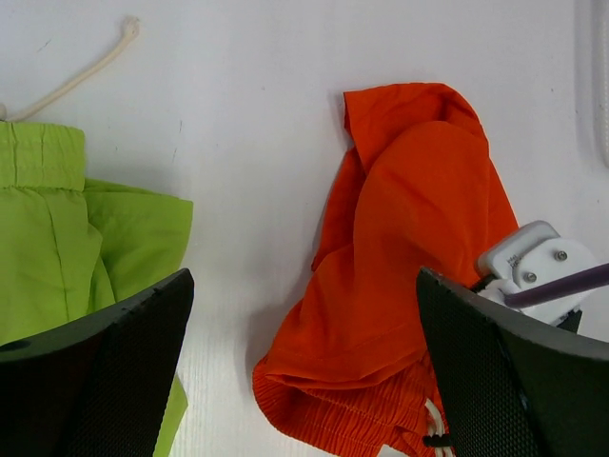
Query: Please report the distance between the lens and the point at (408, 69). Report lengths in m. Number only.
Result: 0.422
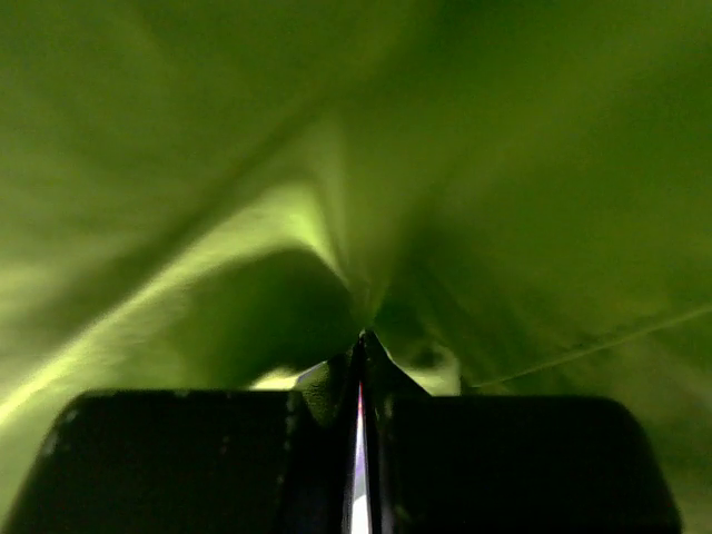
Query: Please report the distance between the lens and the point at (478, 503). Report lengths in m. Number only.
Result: 0.030
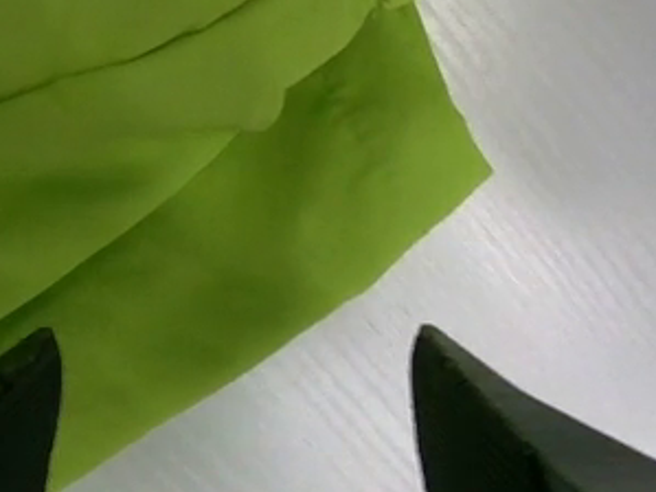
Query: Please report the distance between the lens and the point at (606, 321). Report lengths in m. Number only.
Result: 0.230
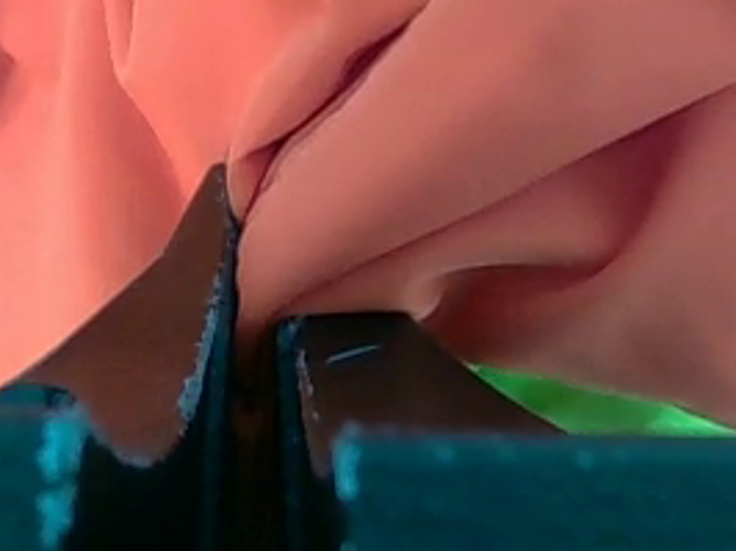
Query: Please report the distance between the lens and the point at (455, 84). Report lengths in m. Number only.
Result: 0.112
